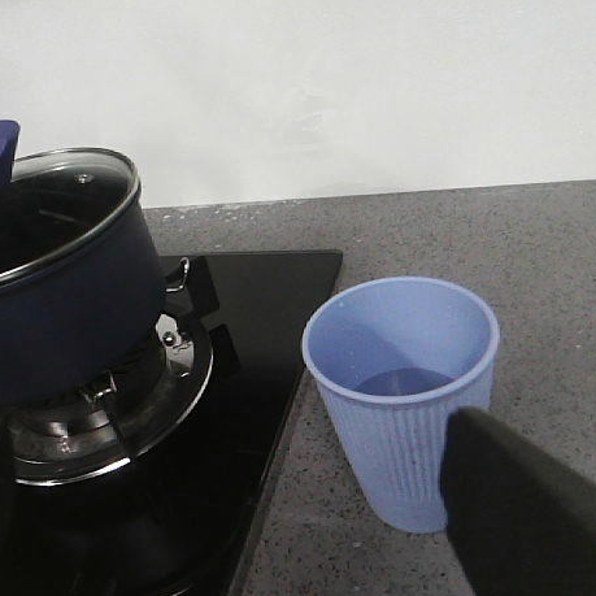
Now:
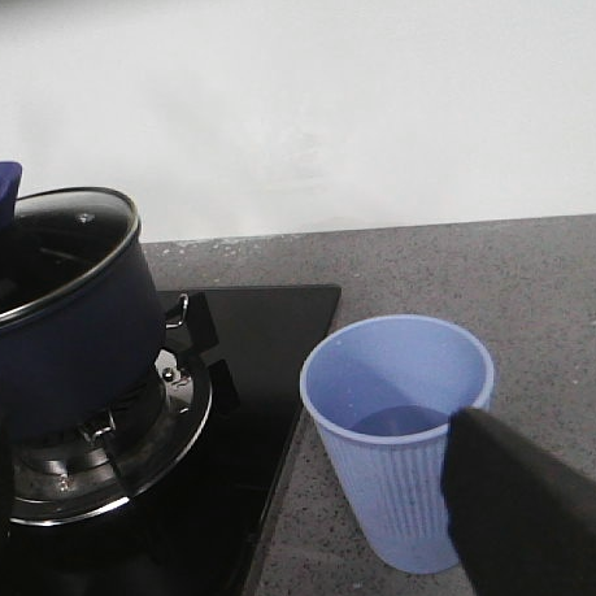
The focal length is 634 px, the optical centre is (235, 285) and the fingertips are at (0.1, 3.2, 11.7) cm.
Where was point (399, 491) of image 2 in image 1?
[400, 450]
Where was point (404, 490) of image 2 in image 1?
[406, 449]
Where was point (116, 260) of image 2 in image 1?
[115, 222]
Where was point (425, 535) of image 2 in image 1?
[425, 495]
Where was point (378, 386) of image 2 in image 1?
[381, 348]
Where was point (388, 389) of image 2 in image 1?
[391, 351]
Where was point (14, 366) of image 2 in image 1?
[14, 327]
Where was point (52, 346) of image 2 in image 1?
[51, 307]
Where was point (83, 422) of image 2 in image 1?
[84, 384]
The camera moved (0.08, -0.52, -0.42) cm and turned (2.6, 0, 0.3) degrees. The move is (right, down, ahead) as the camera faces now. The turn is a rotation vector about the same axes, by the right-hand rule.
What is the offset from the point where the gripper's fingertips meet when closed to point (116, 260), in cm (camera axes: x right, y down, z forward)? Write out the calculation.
Match in image 1: (115, 222)
Lens distortion: small
Without the rotation = (115, 222) rotated by (-2.6, 0, -0.3) degrees = (115, 252)
Shift in y = 252 - 260 = -8 px, too small to triangulate
Estimated depth ≈ 35.0 cm
Right of the camera = (x - centre x) · depth / focal length = (116 - 235) · 35.0 / 634 = -6.6 cm
Down from the camera = (y - centre y) · depth / focal length = (260 - 285) · 35.0 / 634 = -1.4 cm
Offset = (right, down, depth) - fingertips = (-6.6, -1.4, 35.0) - (0.1, 3.2, 11.7) = (-6.7, -4.6, 23.3) cm
Between the fingers? no
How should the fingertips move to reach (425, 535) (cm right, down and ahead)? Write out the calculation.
Match in image 1: (425, 495)
Lens distortion: small
Without the rotation = (425, 495) rotated by (-2.6, 0, -0.3) degrees = (429, 526)
Shift in y = 526 - 535 = -9 px, too small to triangulate
Estimated depth ≈ 28.8 cm
Right of the camera = (x - centre x) · depth / focal length = (425 - 235) · 28.8 / 634 = 8.6 cm
Down from the camera = (y - centre y) · depth / focal length = (535 - 285) · 28.8 / 634 = 11.4 cm
Offset = (right, down, depth) - fingertips = (8.6, 11.4, 28.8) - (0.1, 3.2, 11.7) = (8.5, 8.2, 17.1) cm
Between the fingers? no
